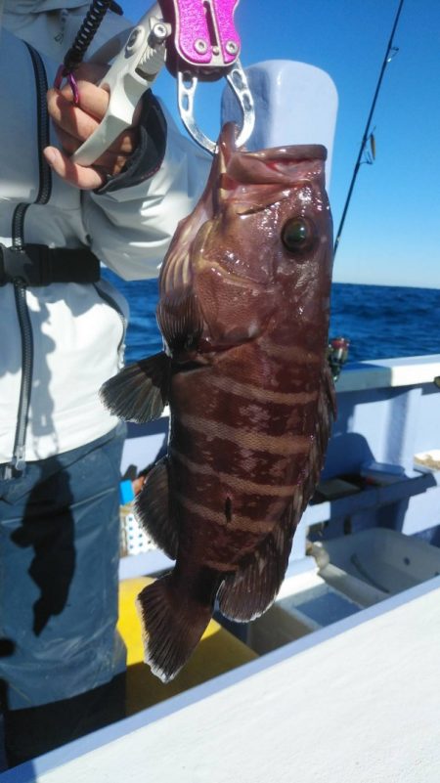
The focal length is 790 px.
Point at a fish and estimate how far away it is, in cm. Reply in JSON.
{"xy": [234, 393], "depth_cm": 59.4}
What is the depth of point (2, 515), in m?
0.795
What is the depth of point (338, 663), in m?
0.734
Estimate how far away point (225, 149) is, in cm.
57.2
